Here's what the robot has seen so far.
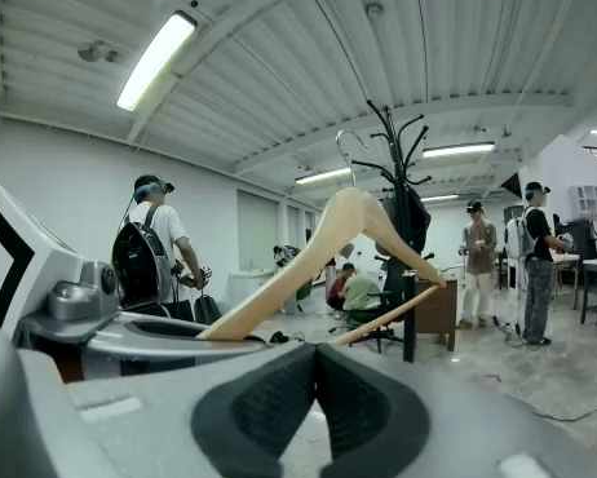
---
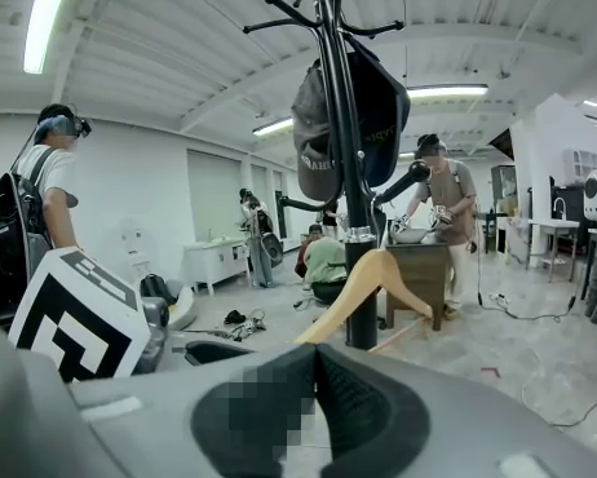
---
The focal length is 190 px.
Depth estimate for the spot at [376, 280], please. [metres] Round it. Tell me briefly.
Looks like 0.2 m.

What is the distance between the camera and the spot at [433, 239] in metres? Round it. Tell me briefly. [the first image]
4.4 m from the camera.

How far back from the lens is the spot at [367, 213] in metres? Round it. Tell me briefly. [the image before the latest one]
0.2 m.

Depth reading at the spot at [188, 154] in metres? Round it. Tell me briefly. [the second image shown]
Its depth is about 3.2 m.

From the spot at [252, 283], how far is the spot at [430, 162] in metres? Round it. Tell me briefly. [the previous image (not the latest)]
About 4.4 m, straight-line.

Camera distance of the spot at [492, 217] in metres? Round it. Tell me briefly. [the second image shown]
Roughly 2.9 m.

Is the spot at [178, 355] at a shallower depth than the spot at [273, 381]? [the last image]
No.

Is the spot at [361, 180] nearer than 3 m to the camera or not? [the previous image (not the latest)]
No.

